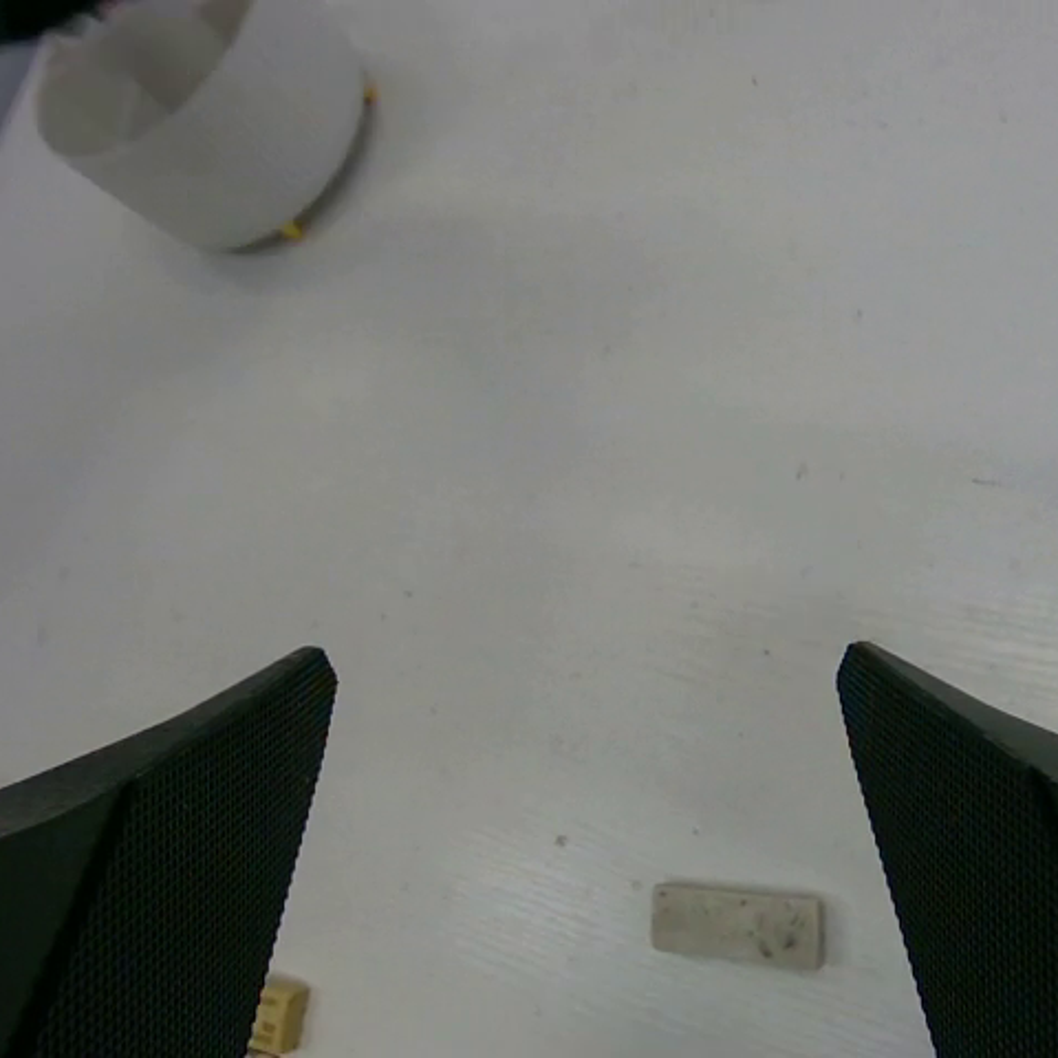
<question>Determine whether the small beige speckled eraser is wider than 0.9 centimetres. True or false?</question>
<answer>true</answer>
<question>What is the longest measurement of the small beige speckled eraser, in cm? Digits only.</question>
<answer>5</answer>
